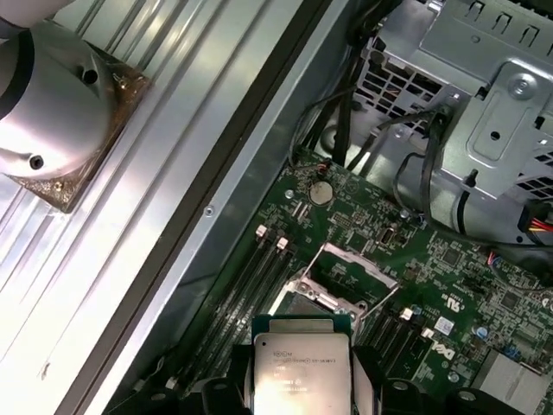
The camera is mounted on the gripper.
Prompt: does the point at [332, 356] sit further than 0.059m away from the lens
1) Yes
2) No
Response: 1)

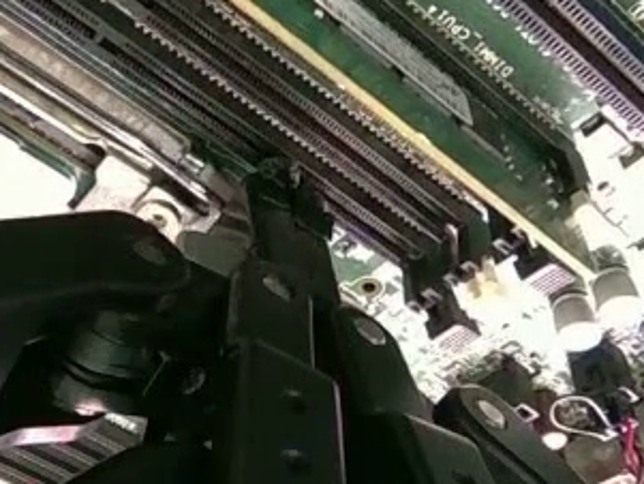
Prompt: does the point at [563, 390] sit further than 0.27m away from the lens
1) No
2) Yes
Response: 1)

